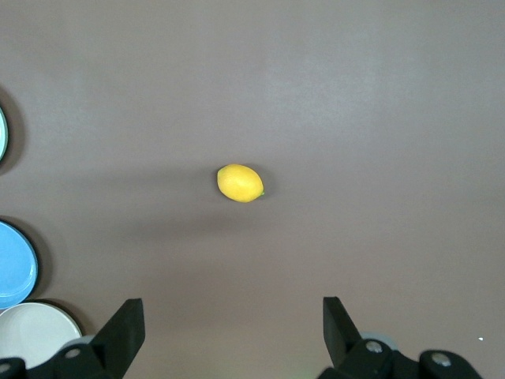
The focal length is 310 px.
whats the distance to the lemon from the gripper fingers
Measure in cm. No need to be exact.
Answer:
37 centimeters
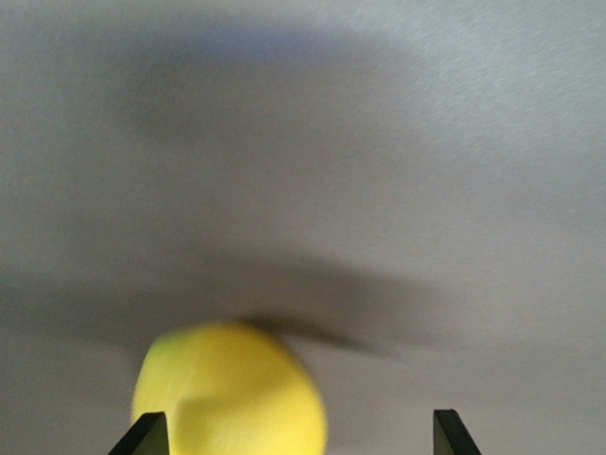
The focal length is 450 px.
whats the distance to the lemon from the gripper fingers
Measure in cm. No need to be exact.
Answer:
2 centimeters
